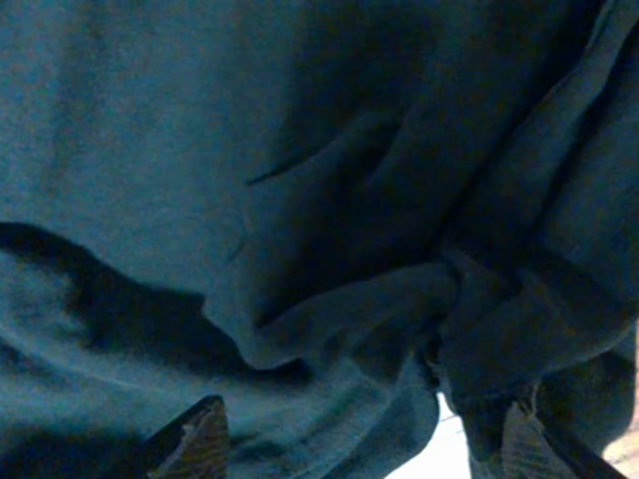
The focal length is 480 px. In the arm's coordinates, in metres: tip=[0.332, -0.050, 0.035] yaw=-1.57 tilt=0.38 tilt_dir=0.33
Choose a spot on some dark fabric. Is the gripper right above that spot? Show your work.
Dark fabric: pixel (290, 192)
Where the gripper would land: (380, 388)
Gap right in the picture ≈ -0.027 m
Gap up in the picture ≈ 0.051 m
Picture right, in the arm's axes = (cos(yaw), sin(yaw)) = (cos(-1.57), sin(-1.57)) = (0.001, -1.000)
Picture up, in the arm's axes = (-sin(yaw), cos(yaw)) = (1.000, 0.001)
Move = gap right × picture right + gap up × picture up = -0.027 × (0.001, -1.000) + 0.051 × (1.000, 0.001) = (0.051, 0.027) m
Target = tip + move = (0.332, -0.050) + (0.051, 0.027) = (0.383, -0.023) m
Length of the move = √(0.051² + 0.027²) = 0.058 m
Lined up (within 0.02 m)? 0.058 ≥ 0.02, so no
